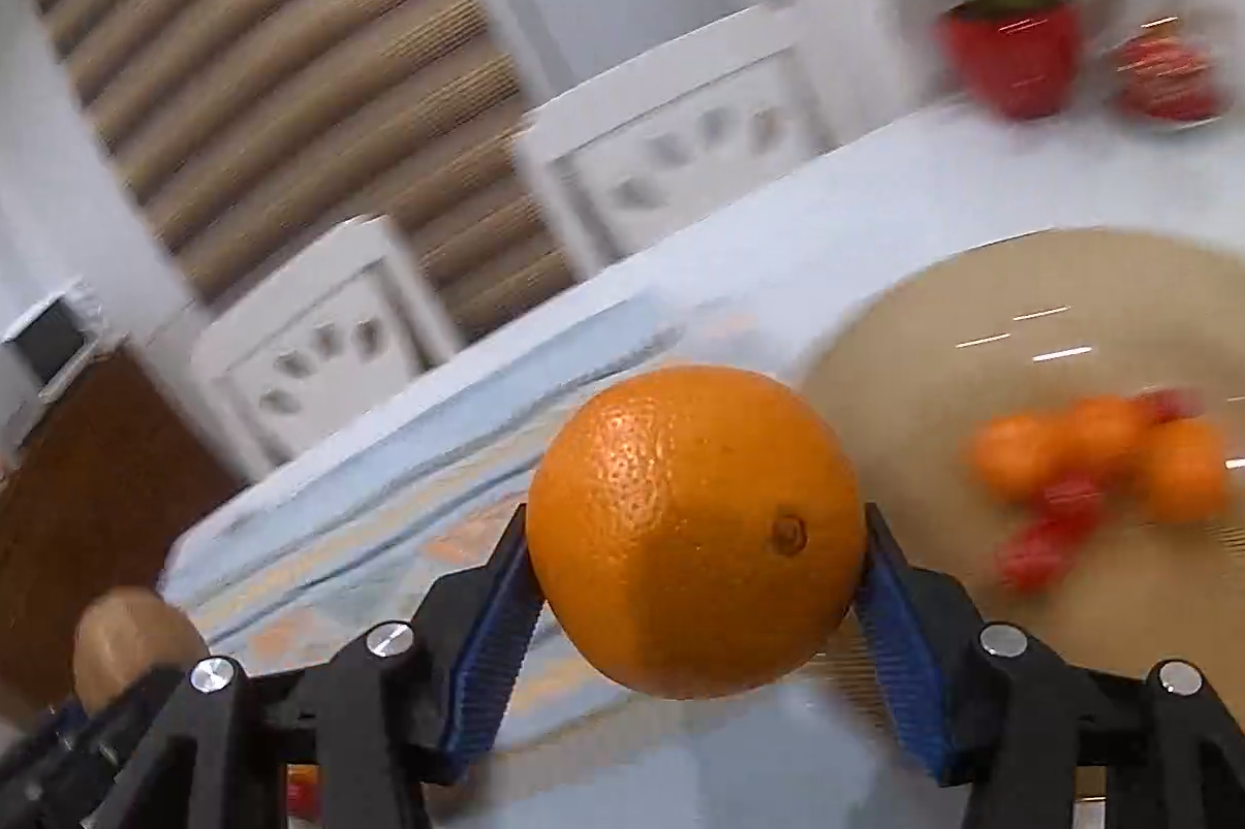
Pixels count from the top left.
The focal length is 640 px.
Q: To help a person at the camera spot the big orange at (x=695, y=517), should I tell them it's left or right of the small red tomato at (x=1075, y=499)?
A: left
Q: Would the big orange at (x=695, y=517) need a longer hook than the small red tomato at (x=1075, y=499) to pull it in to the camera?
A: no
Q: If every pixel's x is replaced by image width minus x, does the small red tomato at (x=1075, y=499) then sit to the right or left of the big orange at (x=695, y=517)?
A: left
Q: If you moved straight from the lens to each object at the same pace, which trip, to the big orange at (x=695, y=517) or the small red tomato at (x=1075, y=499), would be slower?
A: the small red tomato
